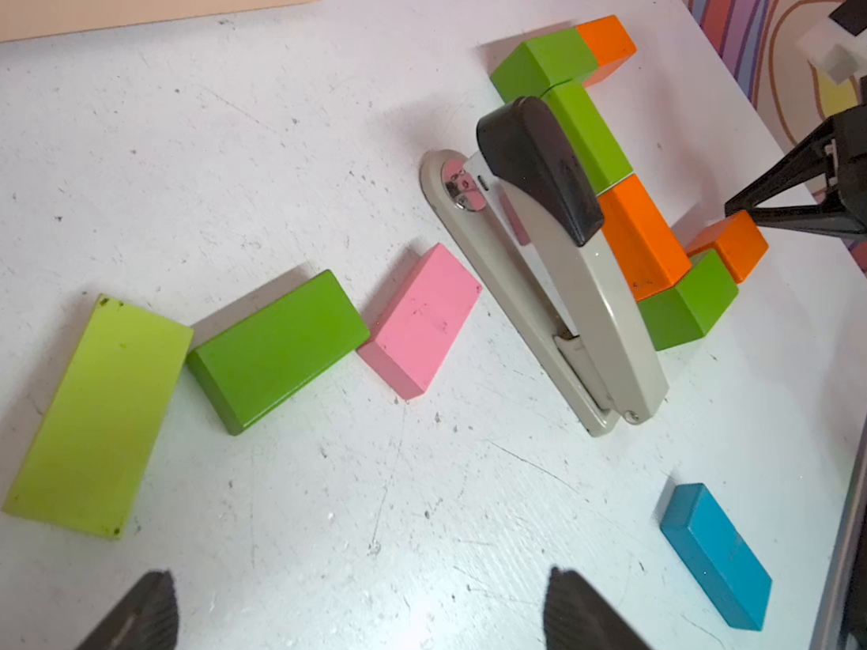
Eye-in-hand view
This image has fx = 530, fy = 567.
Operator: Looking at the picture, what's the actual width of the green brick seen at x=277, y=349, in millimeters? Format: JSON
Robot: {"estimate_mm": 28}
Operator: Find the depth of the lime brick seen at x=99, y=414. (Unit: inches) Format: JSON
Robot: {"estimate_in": 5.8}
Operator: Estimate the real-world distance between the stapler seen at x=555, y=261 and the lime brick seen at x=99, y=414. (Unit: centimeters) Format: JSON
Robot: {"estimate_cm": 18.2}
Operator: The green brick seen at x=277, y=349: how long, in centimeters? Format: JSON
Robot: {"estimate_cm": 5.9}
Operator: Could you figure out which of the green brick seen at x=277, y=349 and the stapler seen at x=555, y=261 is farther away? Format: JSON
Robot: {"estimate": "stapler"}
